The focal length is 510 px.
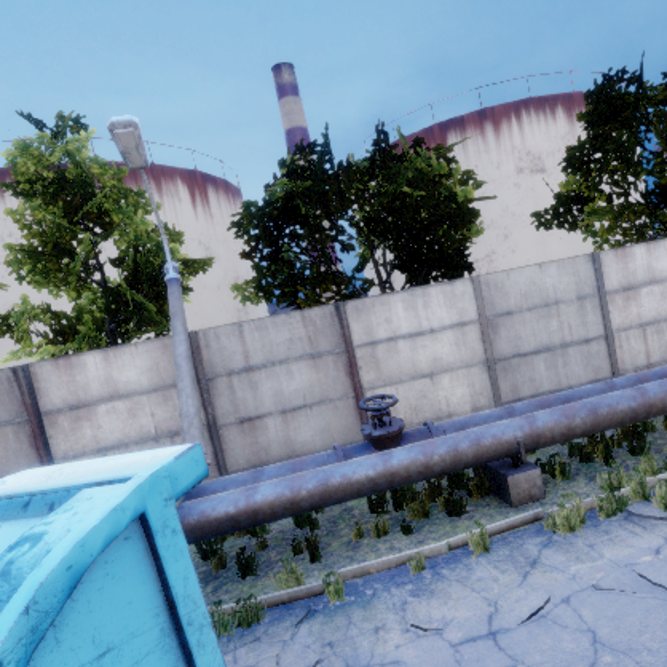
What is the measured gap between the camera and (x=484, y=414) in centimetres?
864

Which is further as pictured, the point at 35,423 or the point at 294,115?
the point at 294,115

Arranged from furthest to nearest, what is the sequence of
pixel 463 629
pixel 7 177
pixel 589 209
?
pixel 7 177 > pixel 589 209 > pixel 463 629

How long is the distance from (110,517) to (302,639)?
4428 millimetres

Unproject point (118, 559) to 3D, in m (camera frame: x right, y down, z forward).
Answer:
(-0.83, 0.90, 2.07)

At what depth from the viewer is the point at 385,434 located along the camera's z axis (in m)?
8.11

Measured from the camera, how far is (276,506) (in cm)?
715

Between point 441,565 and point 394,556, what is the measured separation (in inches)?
24.9

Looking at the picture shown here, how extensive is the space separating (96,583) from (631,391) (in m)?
8.29

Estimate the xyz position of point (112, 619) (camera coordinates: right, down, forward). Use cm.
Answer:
(-82, 109, 198)

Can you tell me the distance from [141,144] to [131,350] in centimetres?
364

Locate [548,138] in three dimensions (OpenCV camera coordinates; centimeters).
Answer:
(3264, -2930, 7541)

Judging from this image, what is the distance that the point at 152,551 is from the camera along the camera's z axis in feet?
7.30

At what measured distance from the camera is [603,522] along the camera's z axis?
638cm

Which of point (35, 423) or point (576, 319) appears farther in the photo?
point (576, 319)

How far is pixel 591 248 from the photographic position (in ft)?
249

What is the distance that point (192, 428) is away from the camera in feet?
28.7

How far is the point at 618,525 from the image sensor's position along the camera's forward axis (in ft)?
20.4

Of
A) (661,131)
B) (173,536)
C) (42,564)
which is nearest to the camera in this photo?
(42,564)

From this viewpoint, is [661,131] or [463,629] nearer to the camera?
[463,629]

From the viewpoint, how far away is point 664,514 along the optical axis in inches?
239

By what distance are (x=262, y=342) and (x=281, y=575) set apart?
4.67 metres

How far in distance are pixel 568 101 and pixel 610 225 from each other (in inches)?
2940
